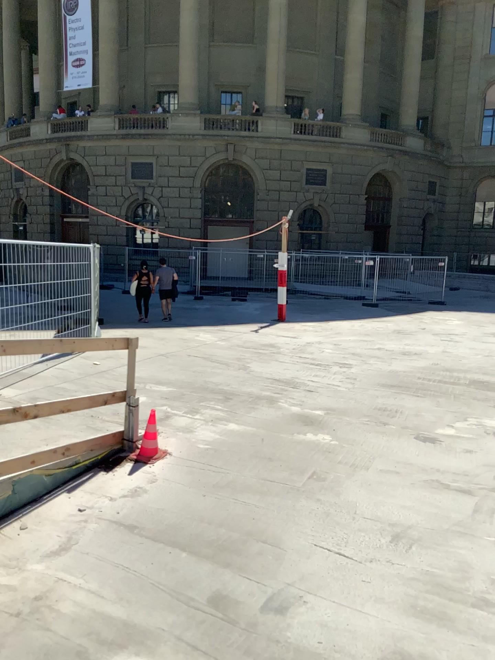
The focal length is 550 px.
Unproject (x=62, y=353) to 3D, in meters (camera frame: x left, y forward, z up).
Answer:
(1.55, 4.54, -0.21)

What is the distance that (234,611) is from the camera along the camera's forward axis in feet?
10.6

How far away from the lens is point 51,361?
4449mm

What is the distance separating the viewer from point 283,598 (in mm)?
3350

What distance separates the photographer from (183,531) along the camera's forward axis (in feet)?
13.3

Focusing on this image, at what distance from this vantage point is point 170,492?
183 inches

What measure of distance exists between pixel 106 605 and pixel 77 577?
0.39m

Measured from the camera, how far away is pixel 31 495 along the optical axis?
4480mm

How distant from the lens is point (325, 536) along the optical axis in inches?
159

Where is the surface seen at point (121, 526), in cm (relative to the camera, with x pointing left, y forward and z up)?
(97, 419, -151)

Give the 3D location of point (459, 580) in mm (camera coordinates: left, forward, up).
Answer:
(-1367, 3557, -1638)

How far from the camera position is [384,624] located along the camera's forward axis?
10.3ft

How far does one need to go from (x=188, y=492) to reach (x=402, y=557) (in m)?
1.80

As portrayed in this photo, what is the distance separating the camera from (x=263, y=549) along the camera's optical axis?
3855 mm
